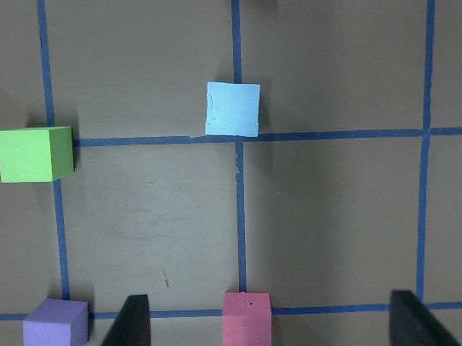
Compute the x-y correction (end-effector frame, no approach) needed to point the gripper at the block at [34, 154].
Answer:
9.7 inches left / 1.2 inches up
